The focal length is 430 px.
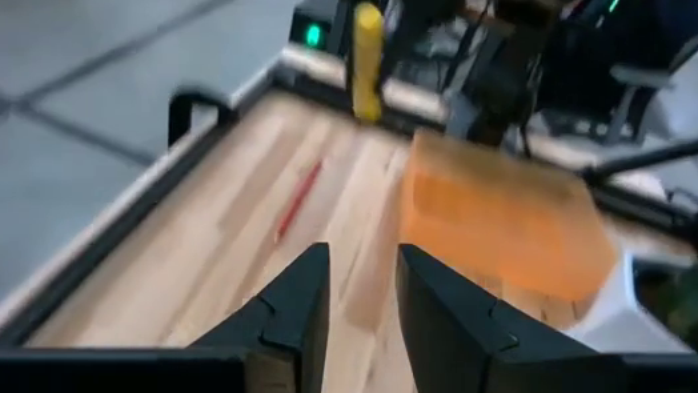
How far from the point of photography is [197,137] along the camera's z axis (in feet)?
1.88

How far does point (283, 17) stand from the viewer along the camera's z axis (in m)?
3.29

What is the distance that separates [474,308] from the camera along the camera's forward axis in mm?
73

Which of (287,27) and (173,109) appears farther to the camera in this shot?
(287,27)

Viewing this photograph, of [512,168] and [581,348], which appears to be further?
[512,168]

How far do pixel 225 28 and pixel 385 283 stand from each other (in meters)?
2.86

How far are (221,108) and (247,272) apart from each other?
26.3 cm

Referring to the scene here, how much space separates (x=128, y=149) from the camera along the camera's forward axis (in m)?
1.78

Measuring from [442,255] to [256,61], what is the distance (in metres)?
2.41

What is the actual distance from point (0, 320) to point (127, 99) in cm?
196.9

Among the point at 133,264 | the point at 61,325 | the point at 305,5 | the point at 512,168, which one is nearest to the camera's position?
the point at 61,325

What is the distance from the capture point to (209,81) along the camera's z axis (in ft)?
7.70

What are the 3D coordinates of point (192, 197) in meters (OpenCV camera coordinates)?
(-0.187, 0.001, 0.506)

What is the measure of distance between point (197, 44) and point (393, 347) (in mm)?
2654

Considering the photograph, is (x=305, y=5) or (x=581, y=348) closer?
(x=581, y=348)

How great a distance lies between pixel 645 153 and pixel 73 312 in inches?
29.58

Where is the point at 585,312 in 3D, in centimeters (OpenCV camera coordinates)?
(28.6, 14.0, 53.5)

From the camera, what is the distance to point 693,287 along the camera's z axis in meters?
0.36

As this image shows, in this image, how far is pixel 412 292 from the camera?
93 millimetres

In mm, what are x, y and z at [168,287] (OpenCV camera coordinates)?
(-176, 88, 413)

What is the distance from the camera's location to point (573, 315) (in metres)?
0.53

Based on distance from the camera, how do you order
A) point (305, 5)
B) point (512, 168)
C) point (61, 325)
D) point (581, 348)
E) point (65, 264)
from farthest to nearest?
1. point (305, 5)
2. point (512, 168)
3. point (65, 264)
4. point (61, 325)
5. point (581, 348)

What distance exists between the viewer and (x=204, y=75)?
2.38 meters
